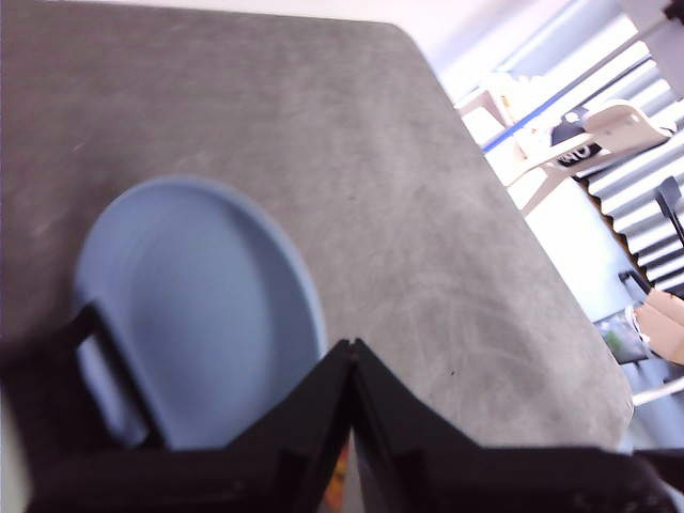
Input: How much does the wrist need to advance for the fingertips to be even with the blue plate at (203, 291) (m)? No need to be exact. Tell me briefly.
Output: About 0.20m, forward only.
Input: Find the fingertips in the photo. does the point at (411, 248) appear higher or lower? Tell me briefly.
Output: The point at (411, 248) is higher in the photo.
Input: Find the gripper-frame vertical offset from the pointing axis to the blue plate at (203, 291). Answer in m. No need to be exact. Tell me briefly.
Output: Move the gripper 0.07m down.
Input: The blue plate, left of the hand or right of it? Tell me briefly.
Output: That's left.
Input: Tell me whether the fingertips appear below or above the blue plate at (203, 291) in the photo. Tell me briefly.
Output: In the photo, the fingertips are below the blue plate at (203, 291).
